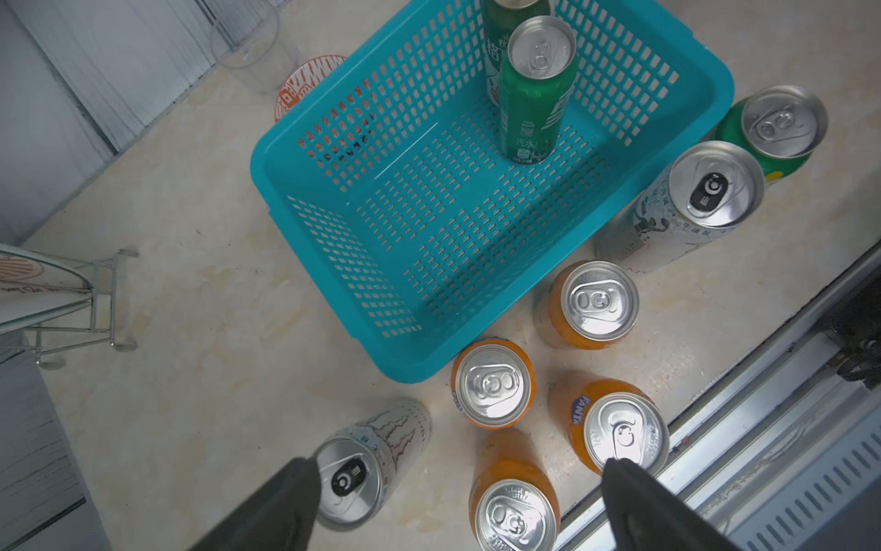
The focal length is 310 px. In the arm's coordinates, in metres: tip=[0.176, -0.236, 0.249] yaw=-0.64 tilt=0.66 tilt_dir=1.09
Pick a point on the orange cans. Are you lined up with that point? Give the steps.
Orange cans: at (494, 384)
Going straight down, the gripper lands at: (470, 398)
Gap right in the image ≈ 0.016 m
Gap up in the image ≈ 0.010 m
Image right, in the arm's axes = (cos(yaw), sin(yaw)) = (cos(-0.64), sin(-0.64)) = (0.802, -0.597)
Image up, in the arm's axes = (-sin(yaw), cos(yaw)) = (0.597, 0.802)
Move = gap right × image right + gap up × image up = 0.016 × (0.802, -0.597) + 0.010 × (0.597, 0.802) = (0.019, -0.002) m
Target = tip + move = (0.176, -0.236) + (0.019, -0.002) = (0.195, -0.238) m
Distance to move = √(0.019² + (-0.002)²) = 0.019 m
Lined up (within 0.02 m)? 0.019 < 0.02, so yes
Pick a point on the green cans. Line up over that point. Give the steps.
Green cans: at (533, 95)
Going straight down, the gripper lands at: (470, 398)
Gap right in the image ≈ 0.054 m
Gap up in the image ≈ 0.224 m
Image right, in the arm's axes = (cos(yaw), sin(yaw)) = (cos(-0.64), sin(-0.64)) = (0.802, -0.597)
Image up, in the arm's axes = (-sin(yaw), cos(yaw)) = (0.597, 0.802)
Move = gap right × image right + gap up × image up = 0.054 × (0.802, -0.597) + 0.224 × (0.597, 0.802) = (0.177, 0.147) m
Target = tip + move = (0.176, -0.236) + (0.177, 0.147) = (0.353, -0.089) m
Distance to move = √(0.177² + 0.147²) = 0.230 m
Lined up before the move (within 0.02 m)? 0.230 ≥ 0.02, so no
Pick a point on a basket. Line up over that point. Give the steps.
Basket: at (329, 244)
Going straight down, the gripper lands at: (470, 398)
Gap right in the image ≈ -0.136 m
Gap up in the image ≈ 0.124 m
Image right, in the arm's axes = (cos(yaw), sin(yaw)) = (cos(-0.64), sin(-0.64)) = (0.802, -0.597)
Image up, in the arm's axes = (-sin(yaw), cos(yaw)) = (0.597, 0.802)
Move = gap right × image right + gap up × image up = -0.136 × (0.802, -0.597) + 0.124 × (0.597, 0.802) = (-0.035, 0.181) m
Target = tip + move = (0.176, -0.236) + (-0.035, 0.181) = (0.141, -0.055) m
Distance to move = √((-0.035)² + 0.181²) = 0.184 m
Lined up before the move (within 0.02 m)? 0.184 ≥ 0.02, so no
